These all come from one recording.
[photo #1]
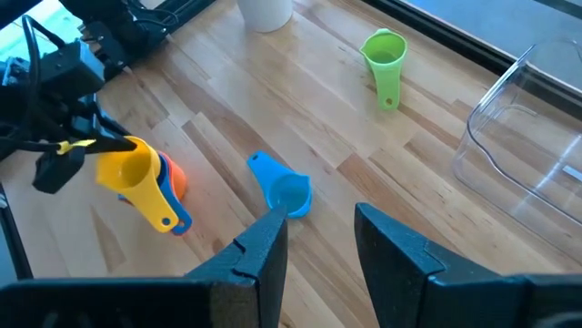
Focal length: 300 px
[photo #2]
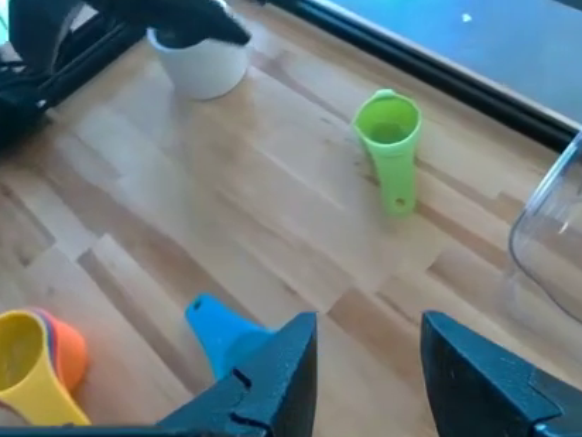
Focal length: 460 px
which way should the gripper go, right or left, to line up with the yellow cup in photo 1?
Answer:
left
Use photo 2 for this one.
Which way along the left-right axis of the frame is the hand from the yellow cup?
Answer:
right
